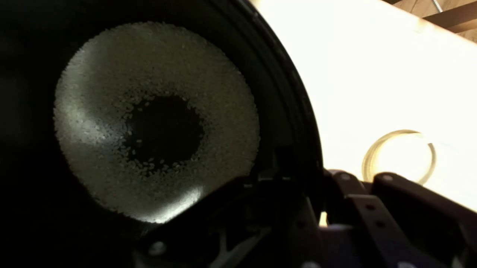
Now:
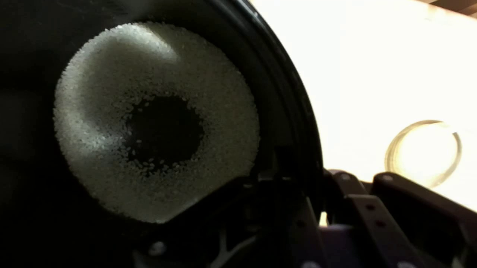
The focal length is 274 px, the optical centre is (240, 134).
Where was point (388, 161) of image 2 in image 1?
[365, 166]
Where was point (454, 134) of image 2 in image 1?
[429, 144]
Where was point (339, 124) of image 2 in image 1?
[322, 124]
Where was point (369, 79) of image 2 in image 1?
[355, 83]
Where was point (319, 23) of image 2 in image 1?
[313, 23]
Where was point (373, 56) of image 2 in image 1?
[361, 62]
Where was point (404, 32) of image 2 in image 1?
[393, 42]
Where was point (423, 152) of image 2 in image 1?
[400, 160]
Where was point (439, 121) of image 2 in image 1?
[417, 132]
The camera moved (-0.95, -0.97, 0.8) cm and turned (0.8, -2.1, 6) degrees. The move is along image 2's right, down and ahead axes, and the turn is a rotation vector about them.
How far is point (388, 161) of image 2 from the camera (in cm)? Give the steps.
In image 1: (365, 166)
Lens distortion: small
Without the rotation = (365, 166) rotated by (-0.8, 2.1, -6) degrees = (380, 156)
Shift in x = 380 - 388 = -8 px, too small to triangulate
Depth: about 51.7 cm
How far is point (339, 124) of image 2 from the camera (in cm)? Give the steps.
In image 1: (322, 124)
Lens distortion: small
Without the rotation = (322, 124) rotated by (-0.8, 2.1, -6) degrees = (332, 119)
Shift in x = 332 - 339 = -7 px, too small to triangulate
Depth: about 49.2 cm
